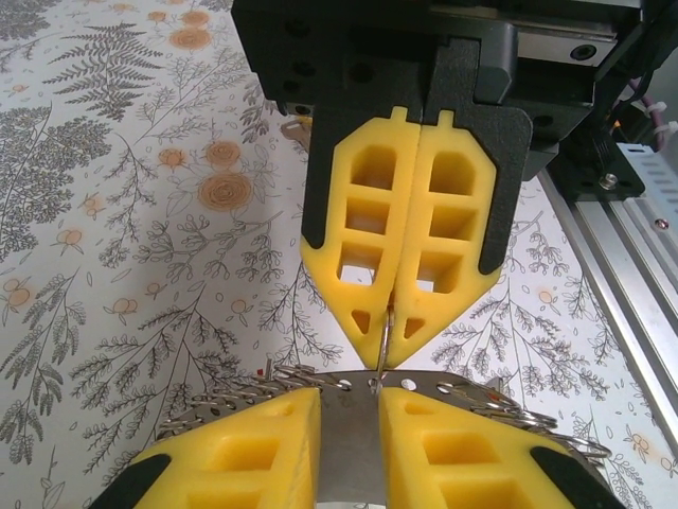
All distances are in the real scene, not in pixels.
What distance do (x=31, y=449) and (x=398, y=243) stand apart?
218mm

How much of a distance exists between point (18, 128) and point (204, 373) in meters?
0.263

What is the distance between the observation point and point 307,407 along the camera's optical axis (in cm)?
8.0

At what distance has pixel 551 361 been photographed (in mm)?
252

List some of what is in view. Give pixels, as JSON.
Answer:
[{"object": "keyring", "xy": [307, 379]}]

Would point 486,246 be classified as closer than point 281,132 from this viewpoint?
Yes

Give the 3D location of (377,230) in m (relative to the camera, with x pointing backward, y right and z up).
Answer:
(-0.110, 0.009, 0.007)

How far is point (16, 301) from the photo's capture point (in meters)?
0.243

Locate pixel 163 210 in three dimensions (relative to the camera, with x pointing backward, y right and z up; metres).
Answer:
(-0.291, -0.127, 0.032)

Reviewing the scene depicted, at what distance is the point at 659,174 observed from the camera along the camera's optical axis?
0.362m

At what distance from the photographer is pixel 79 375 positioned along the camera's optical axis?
0.222m

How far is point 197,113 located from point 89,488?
0.923 ft

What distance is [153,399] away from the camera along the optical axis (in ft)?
0.719

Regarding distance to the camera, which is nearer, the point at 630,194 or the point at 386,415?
the point at 386,415

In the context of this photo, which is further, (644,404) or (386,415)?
(644,404)

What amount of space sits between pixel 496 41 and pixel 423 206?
0.042 meters

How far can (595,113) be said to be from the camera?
0.356 metres

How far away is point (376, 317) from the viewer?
104mm
